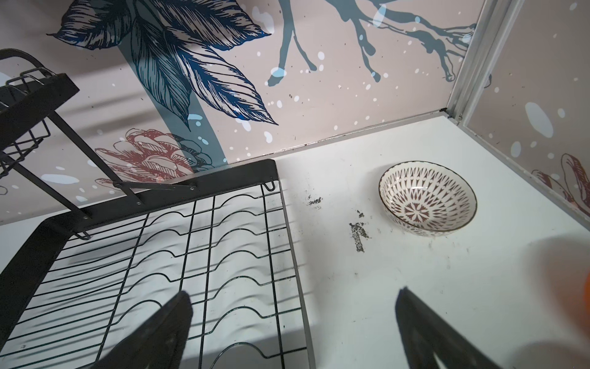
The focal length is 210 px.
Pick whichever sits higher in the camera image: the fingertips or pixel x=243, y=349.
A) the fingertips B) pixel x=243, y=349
A) the fingertips

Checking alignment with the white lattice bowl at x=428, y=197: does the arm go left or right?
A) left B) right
B) right

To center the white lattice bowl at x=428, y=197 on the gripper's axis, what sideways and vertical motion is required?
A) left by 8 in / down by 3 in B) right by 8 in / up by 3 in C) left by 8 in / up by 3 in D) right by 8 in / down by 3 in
D) right by 8 in / down by 3 in

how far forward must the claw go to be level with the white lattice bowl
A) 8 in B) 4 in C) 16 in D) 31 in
A) 8 in

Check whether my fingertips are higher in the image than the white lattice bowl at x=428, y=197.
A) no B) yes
A) no

